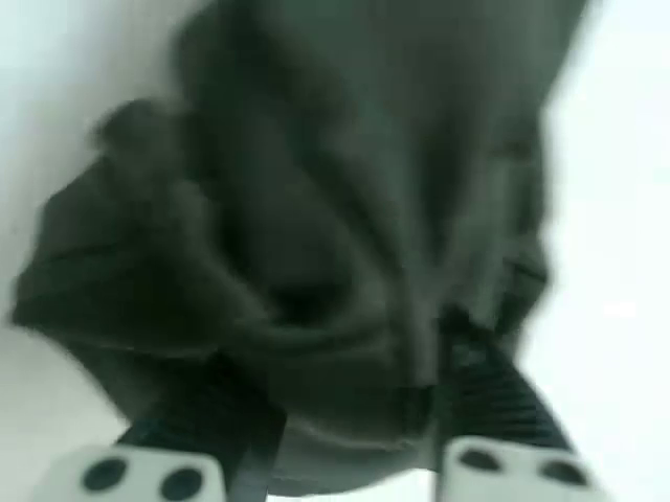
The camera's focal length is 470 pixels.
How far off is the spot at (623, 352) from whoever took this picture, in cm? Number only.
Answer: 17.5
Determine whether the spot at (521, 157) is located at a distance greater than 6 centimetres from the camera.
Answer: yes
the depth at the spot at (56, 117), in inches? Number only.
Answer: 5.7
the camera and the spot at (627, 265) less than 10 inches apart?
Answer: yes
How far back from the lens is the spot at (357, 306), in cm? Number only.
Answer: 10.5
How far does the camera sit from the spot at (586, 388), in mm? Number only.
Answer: 175
